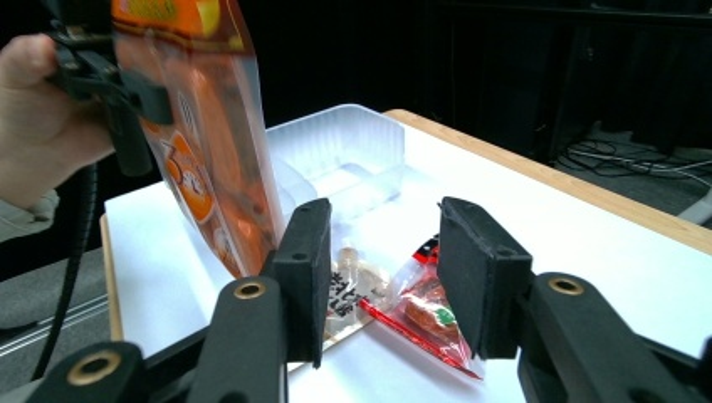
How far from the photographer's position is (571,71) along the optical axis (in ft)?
4.68

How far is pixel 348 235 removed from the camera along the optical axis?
433mm

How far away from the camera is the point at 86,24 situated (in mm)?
249

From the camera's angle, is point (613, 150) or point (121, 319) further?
point (613, 150)

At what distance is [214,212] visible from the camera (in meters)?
0.20

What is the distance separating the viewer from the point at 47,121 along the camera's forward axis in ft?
0.89

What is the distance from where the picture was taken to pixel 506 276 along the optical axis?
0.236ft

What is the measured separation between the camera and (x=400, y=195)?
49.2 centimetres

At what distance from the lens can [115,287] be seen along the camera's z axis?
1.358 ft

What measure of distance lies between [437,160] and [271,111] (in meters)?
0.98

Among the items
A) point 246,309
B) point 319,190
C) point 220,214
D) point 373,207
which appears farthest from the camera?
point 319,190

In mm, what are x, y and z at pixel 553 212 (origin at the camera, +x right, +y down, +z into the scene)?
(236, 13, 432)

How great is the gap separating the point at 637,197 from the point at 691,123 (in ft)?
1.79

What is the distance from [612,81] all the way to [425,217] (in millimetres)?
1926

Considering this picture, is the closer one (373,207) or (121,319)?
(121,319)

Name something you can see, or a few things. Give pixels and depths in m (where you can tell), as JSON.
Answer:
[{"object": "small red packet", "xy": [420, 306], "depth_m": 0.312}, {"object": "pale packet", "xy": [353, 284], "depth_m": 0.359}, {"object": "clear plastic tray", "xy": [336, 151]}, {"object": "bag", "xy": [209, 151]}]

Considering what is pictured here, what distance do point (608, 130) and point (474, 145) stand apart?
1846mm

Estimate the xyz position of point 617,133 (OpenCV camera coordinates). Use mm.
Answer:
(1422, -370, 1967)
